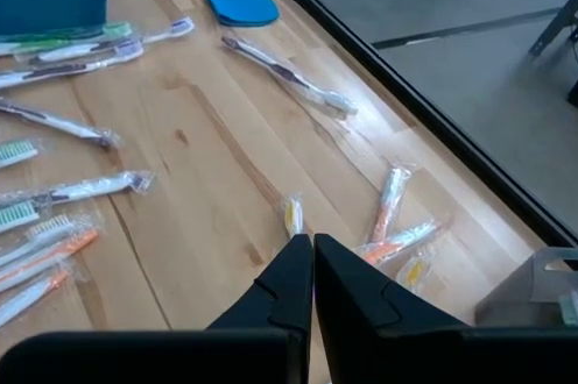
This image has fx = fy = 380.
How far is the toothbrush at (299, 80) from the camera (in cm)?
47.6
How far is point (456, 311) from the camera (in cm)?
32.0
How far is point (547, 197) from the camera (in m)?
1.78
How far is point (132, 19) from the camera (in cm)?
47.3
